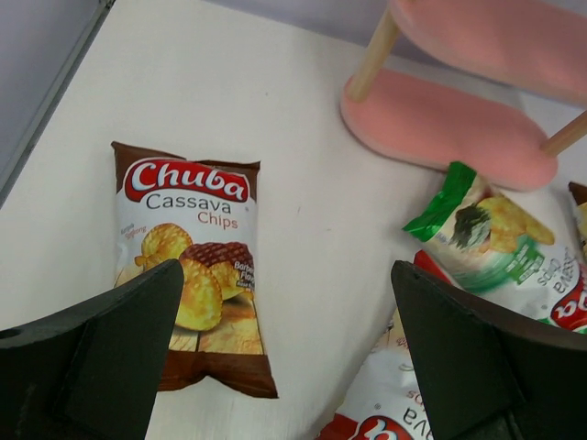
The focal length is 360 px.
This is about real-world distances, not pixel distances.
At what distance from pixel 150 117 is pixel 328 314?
35.3 centimetres

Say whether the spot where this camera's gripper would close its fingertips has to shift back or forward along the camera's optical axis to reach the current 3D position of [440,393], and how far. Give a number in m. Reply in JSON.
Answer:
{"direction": "back", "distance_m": 0.045}

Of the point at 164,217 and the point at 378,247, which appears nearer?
the point at 164,217

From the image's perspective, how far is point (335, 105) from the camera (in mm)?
582

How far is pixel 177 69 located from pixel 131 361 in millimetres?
533

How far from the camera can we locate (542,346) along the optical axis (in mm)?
64

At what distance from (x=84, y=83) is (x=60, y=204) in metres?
0.191

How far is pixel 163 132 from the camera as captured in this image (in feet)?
1.583

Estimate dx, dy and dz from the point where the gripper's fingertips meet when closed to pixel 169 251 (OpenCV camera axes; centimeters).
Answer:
(-11.2, 0.6, 17.5)

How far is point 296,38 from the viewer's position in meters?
0.636

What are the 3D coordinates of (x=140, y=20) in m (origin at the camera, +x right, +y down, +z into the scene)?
(-0.247, -0.325, 0.567)

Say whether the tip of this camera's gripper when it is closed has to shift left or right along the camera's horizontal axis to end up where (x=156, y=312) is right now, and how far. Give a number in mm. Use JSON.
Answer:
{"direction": "left", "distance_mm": 44}

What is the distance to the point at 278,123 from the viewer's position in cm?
53.8

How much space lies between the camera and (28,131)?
449 mm

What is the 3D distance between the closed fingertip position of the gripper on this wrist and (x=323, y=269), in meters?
0.303

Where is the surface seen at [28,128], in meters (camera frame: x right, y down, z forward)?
(-0.340, -0.121, 0.452)

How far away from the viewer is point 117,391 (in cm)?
9.2

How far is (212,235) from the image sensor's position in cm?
34.7

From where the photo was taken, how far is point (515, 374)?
70 mm

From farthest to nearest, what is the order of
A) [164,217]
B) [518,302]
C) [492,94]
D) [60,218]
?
[492,94], [518,302], [60,218], [164,217]

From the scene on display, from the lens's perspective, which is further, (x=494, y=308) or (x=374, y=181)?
(x=374, y=181)

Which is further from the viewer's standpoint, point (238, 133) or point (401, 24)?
point (238, 133)

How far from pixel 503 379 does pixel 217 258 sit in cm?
28.7

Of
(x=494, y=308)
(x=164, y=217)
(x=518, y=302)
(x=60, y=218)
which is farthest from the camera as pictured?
(x=518, y=302)

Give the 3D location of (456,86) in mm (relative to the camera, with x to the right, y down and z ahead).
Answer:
(311, -264, 684)

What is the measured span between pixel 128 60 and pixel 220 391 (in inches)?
18.79

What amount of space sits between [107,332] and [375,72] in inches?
19.98
